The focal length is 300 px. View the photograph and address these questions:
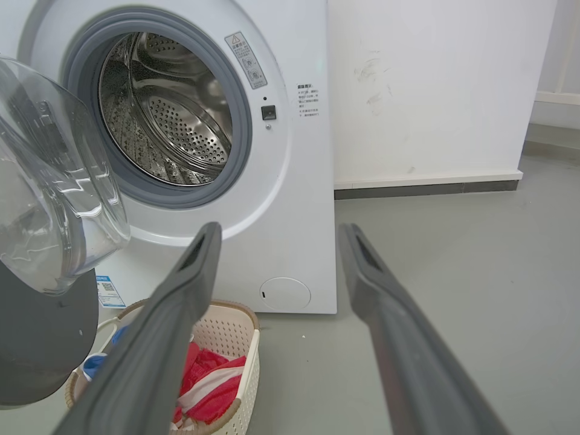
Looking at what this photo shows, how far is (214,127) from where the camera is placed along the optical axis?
879 millimetres

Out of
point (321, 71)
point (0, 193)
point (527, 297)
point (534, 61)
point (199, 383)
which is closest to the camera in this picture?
point (0, 193)

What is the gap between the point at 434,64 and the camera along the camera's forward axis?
0.925 metres

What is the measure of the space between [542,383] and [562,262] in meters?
0.393

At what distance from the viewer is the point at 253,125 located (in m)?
0.491

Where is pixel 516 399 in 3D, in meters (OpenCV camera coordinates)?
(0.398, 0.320, 0.530)

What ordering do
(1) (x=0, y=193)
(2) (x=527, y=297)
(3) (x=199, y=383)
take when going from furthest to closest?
(2) (x=527, y=297), (3) (x=199, y=383), (1) (x=0, y=193)

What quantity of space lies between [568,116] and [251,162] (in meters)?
1.601

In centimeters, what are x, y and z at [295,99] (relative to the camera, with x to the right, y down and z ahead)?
(0.7, -17.6, 44.4)

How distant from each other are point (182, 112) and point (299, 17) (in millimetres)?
583

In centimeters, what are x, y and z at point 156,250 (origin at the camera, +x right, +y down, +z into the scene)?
(-28.8, 7.1, 63.1)

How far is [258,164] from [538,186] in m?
1.127

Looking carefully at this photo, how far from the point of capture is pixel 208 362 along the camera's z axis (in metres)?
0.614

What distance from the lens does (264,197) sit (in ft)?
1.825

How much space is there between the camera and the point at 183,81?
2.705ft

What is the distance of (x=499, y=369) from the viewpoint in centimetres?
57.9

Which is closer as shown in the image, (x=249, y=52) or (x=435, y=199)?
(x=249, y=52)

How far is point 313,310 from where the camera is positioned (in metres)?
0.691

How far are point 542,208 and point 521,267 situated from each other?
0.351 m

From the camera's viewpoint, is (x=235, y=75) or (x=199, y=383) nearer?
(x=235, y=75)

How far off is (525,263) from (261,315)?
2.304ft

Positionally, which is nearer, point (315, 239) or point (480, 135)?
point (315, 239)

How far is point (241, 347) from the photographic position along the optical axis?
621 mm
